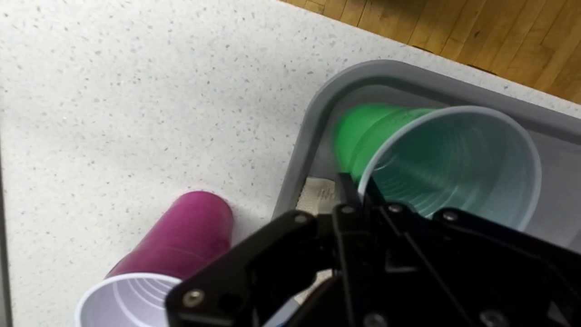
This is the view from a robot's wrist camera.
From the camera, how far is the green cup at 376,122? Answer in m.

0.19 m

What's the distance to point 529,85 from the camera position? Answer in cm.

111 cm

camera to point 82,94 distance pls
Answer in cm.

26 cm

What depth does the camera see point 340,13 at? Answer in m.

1.01 m

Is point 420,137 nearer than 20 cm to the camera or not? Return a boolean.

False

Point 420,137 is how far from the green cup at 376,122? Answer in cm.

7 cm

